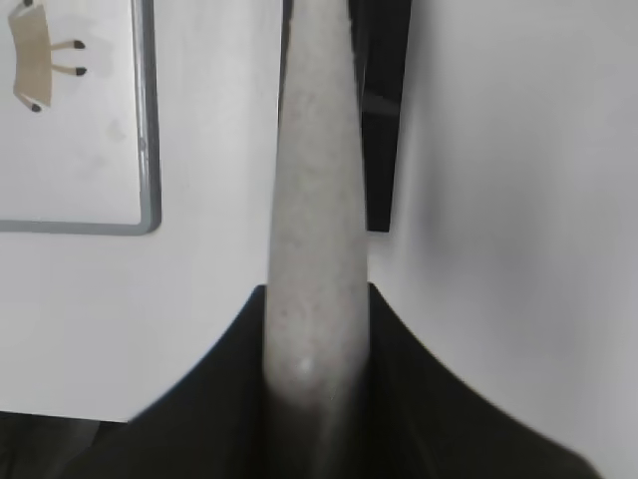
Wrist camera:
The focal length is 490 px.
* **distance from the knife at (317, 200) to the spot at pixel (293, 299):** 19 millimetres
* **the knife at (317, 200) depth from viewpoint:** 93 millimetres
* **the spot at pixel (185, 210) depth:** 328 millimetres
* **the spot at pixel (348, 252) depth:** 92 millimetres
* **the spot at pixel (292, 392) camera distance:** 84 millimetres
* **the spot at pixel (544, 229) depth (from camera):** 325 millimetres
